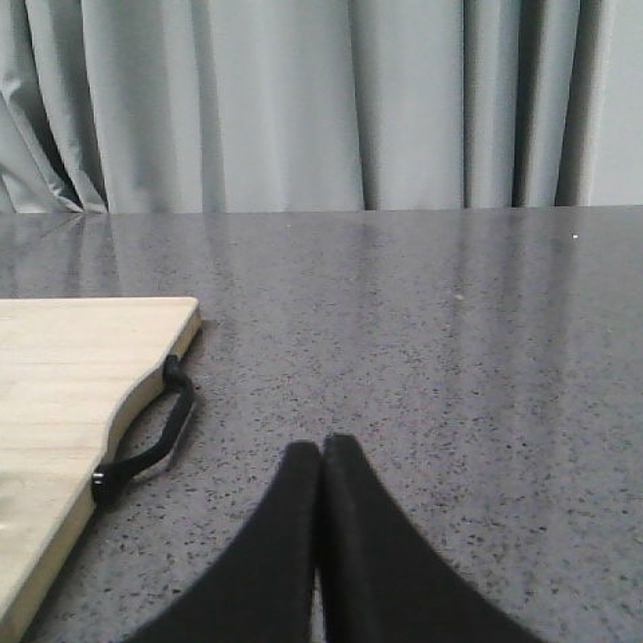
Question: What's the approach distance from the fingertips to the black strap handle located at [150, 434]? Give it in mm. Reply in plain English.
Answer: The forward offset of the black strap handle located at [150, 434] from the gripper's fingertips along the gripper's pointing direction is 176 millimetres.

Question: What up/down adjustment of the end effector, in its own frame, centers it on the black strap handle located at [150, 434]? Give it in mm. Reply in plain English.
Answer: The up/down move of the end effector in its own frame that lines it up with the black strap handle located at [150, 434] is 96 millimetres down.

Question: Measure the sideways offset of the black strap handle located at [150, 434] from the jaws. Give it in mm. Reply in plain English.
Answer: Taken left-right from the claw, the black strap handle located at [150, 434] is located 83 millimetres left.

